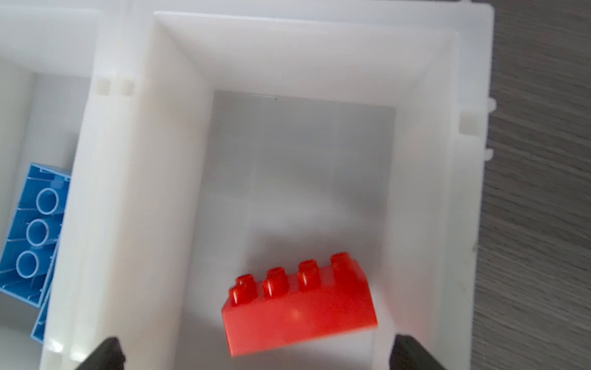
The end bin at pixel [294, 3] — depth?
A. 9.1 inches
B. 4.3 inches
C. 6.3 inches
B. 4.3 inches
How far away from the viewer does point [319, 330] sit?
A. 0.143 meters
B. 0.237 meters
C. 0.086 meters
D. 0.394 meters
A. 0.143 meters
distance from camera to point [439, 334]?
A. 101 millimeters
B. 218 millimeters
A. 101 millimeters
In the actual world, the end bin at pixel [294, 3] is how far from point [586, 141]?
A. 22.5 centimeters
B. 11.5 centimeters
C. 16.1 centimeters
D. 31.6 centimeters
C. 16.1 centimeters
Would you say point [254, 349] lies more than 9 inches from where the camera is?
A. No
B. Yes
A. No
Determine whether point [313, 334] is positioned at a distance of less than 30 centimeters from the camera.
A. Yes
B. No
A. Yes
